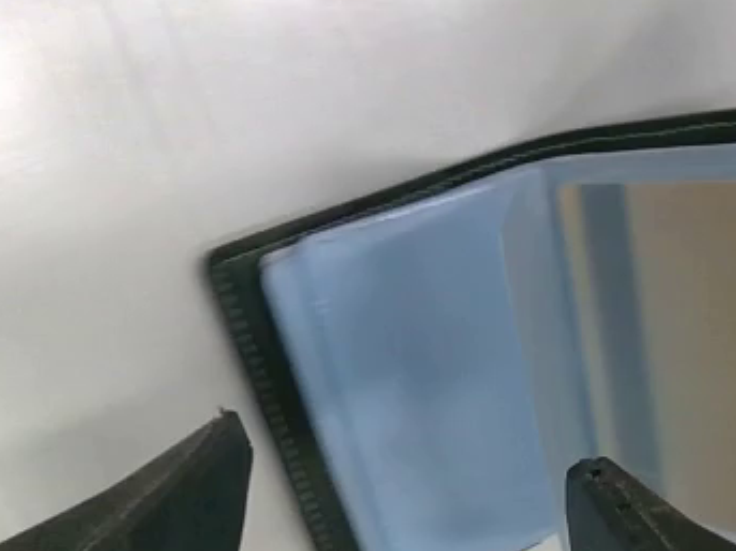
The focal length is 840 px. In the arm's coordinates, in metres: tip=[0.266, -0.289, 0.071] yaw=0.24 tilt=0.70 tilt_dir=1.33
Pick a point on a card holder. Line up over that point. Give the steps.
Card holder: pixel (481, 198)
Going straight down, the gripper lands at: (337, 401)
Gap right in the image ≈ 0.035 m
Gap up in the image ≈ 0.045 m
Image right, in the arm's axes = (cos(yaw), sin(yaw)) = (cos(0.24), sin(0.24)) = (0.971, 0.238)
Image up, in the arm's axes = (-sin(yaw), cos(yaw)) = (-0.238, 0.971)
Move = gap right * image right + gap up * image up = 0.035 * (0.971, 0.238) + 0.045 * (-0.238, 0.971) = (0.023, 0.052) m
Target = tip + move = (0.266, -0.289) + (0.023, 0.052) = (0.289, -0.237) m
Distance to move = sqrt(0.023^2 + 0.052^2) = 0.057 m
Lined up before the move (within 0.02 m)? 0.057 >= 0.02, so no
